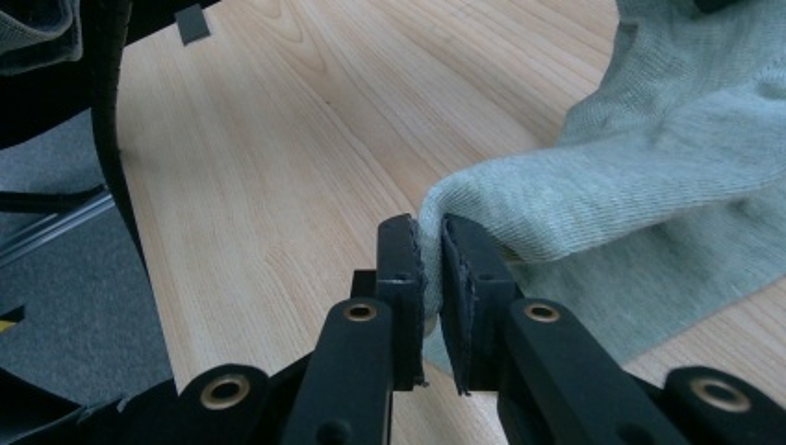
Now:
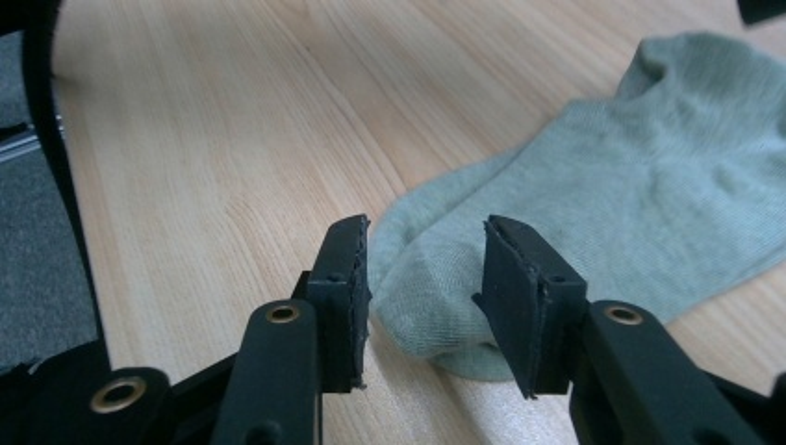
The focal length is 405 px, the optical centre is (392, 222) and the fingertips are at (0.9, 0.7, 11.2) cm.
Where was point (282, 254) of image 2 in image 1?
[316, 295]
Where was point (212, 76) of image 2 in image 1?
[247, 139]
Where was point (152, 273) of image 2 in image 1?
[208, 320]
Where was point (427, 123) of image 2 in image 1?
[440, 159]
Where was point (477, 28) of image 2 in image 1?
[482, 61]
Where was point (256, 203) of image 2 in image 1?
[292, 250]
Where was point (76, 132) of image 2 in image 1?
[141, 202]
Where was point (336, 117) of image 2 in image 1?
[357, 164]
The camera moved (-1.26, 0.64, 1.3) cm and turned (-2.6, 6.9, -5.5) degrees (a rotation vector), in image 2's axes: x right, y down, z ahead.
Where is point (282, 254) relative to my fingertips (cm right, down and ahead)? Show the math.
Match in image 1: (316, 295)
Lens distortion: small
With the camera's turn undone = (316, 295) rotated by (2.6, -6.9, 5.5) degrees = (259, 268)
Parallax in x = 259 - 282 = -23 px
Pixels from centre = 259 - 392 = -133 px
Depth = (focal length * move right - pixels from centre * move ahead) / parallax = (405 * (-1.26) - (-133) * 1.3) / (-23) = (-510.3 - (-172.9)) / (-23) = -337.4 / (-23) = 14.7 cm
Right of the camera = (x - centre x) * depth / focal length = (282 - 392) * 14.7 / 405 = -4.0 cm
Down from the camera = (y - centre y) * depth / focal length = (254 - 222) * 14.7 / 405 = 1.2 cm
From the fingertips = (right, down, depth) - fingertips = (-4.0, 1.2, 14.7) - (0.9, 0.7, 11.2) = (-4.9, 0.5, 3.5) cm
If I closed now, would that point be between the fingertips? no
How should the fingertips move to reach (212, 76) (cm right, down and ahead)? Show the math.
Match in image 1: (247, 139)
Lens distortion: small
With the camera's turn undone = (247, 139) rotated by (2.6, -6.9, 5.5) degrees = (198, 98)
Parallax in y = 98 - 76 = 22 px
Pixels from centre = 98 - 222 = -124 px
Depth = (focal length * move down - pixels from centre * move ahead) / parallax = (405 * 0.64 - (-124) * 1.3) / 22 = (259.2 - (-161.2)) / 22 = 420.4 / 22 = 19.1 cm
Right of the camera = (x - centre x) * depth / focal length = (212 - 392) * 19.1 / 405 = -8.5 cm
Down from the camera = (y - centre y) * depth / focal length = (76 - 222) * 19.1 / 405 = -6.9 cm
From the fingertips = (right, down, depth) - fingertips = (-8.5, -6.9, 19.1) - (0.9, 0.7, 11.2) = (-9.4, -7.6, 7.9) cm
If I closed now, would that point be between the fingertips? no
